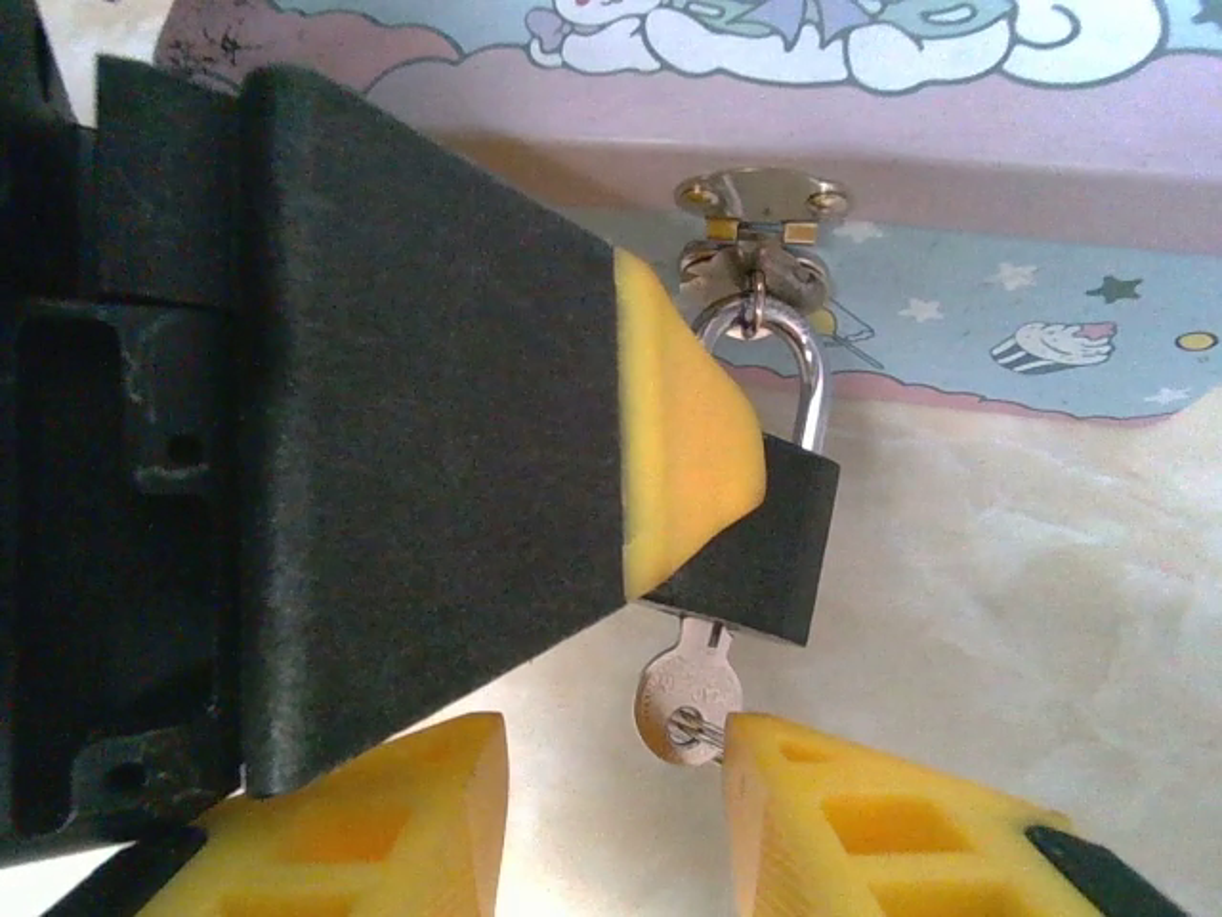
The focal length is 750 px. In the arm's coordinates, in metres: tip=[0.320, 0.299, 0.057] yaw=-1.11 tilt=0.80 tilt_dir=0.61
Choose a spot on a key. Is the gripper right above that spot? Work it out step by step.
Key: pixel (684, 703)
Where the gripper would land: (653, 744)
Offset right in the picture ~ 0.008 m
Offset up in the picture ~ 0.006 m
Picture right, in the arm's axes = (cos(yaw), sin(yaw)) = (cos(-1.11), sin(-1.11)) = (0.445, -0.896)
Picture up, in the arm's axes = (-sin(yaw), cos(yaw)) = (0.896, 0.445)
Move = offset right * picture right + offset up * picture up = 0.008 * (0.445, -0.896) + 0.006 * (0.896, 0.445) = (0.009, -0.004) m
New position = tip + move = (0.320, 0.299) + (0.009, -0.004) = (0.329, 0.295) m
Distance to move = sqrt(0.009**2 + (-0.004)**2) = 0.010 m
Lined up (within 0.02 m)? 0.010 < 0.02, so yes
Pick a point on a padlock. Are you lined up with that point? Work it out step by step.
Padlock: pixel (774, 554)
Where the gripper would land: (653, 744)
Offset right in the picture ~ 0.021 m
Offset up in the picture ~ 0.026 m
Picture right, in the arm's axes = (cos(yaw), sin(yaw)) = (cos(-1.11), sin(-1.11)) = (0.445, -0.896)
Picture up, in the arm's axes = (-sin(yaw), cos(yaw)) = (0.896, 0.445)
Move = offset right * picture right + offset up * picture up = 0.021 * (0.445, -0.896) + 0.026 * (0.896, 0.445) = (0.033, -0.007) m
New position = tip + move = (0.320, 0.299) + (0.033, -0.007) = (0.353, 0.292) m
Distance to move = sqrt(0.033**2 + (-0.007)**2) = 0.034 m
Lined up (within 0.02 m)? 0.034 >= 0.02, so no
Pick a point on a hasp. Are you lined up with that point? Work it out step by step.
Hasp: pixel (764, 207)
Where the gripper would land: (653, 744)
Offset right in the picture ~ 0.022 m
Offset up in the picture ~ 0.068 m
Picture right, in the arm's axes = (cos(yaw), sin(yaw)) = (cos(-1.11), sin(-1.11)) = (0.445, -0.896)
Picture up, in the arm's axes = (-sin(yaw), cos(yaw)) = (0.896, 0.445)
Move = offset right * picture right + offset up * picture up = 0.022 * (0.445, -0.896) + 0.068 * (0.896, 0.445) = (0.071, 0.011) m
New position = tip + move = (0.320, 0.299) + (0.071, 0.011) = (0.391, 0.310) m
Distance to move = sqrt(0.071**2 + 0.011**2) = 0.072 m
Lined up (within 0.02 m)? 0.072 >= 0.02, so no
